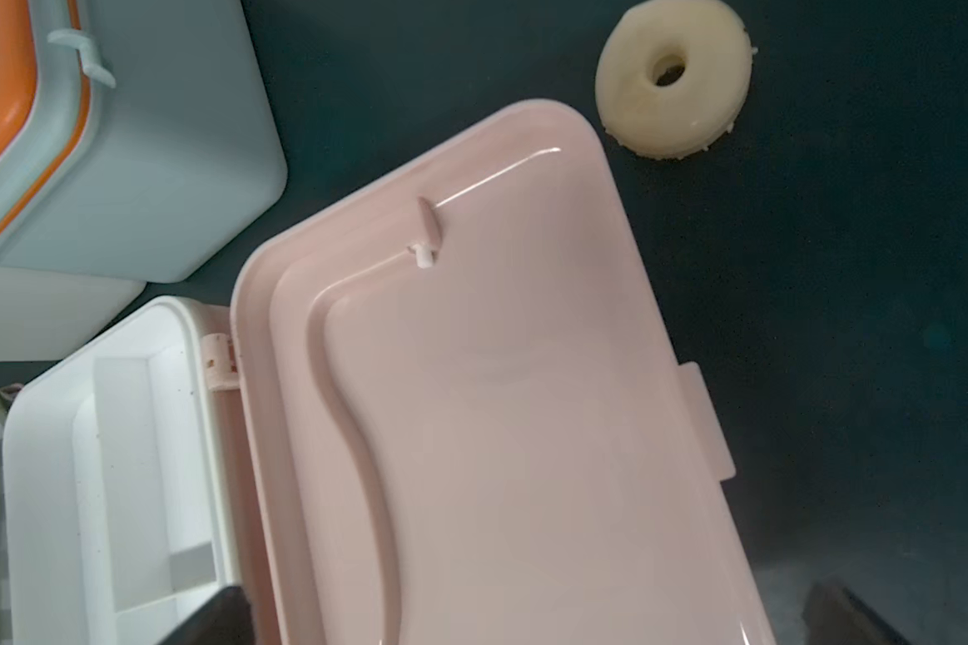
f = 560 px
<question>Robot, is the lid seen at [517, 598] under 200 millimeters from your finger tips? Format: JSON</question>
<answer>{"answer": true}</answer>
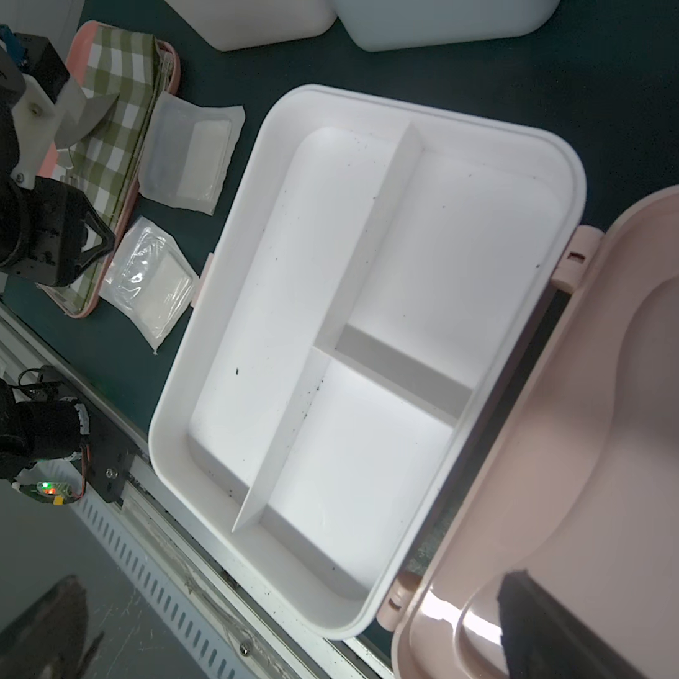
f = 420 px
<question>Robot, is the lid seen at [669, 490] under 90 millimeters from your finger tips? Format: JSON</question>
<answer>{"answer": false}</answer>
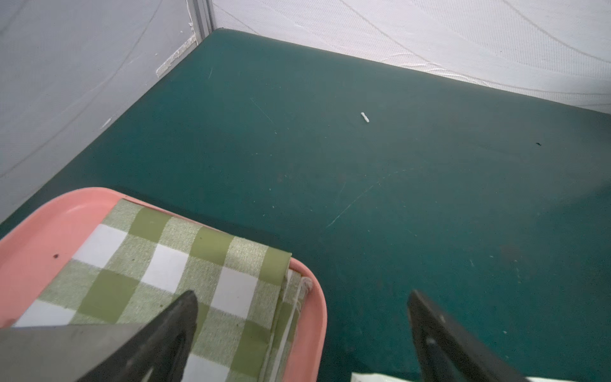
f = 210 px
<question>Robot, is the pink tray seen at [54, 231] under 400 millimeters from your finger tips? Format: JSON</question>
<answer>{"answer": true}</answer>
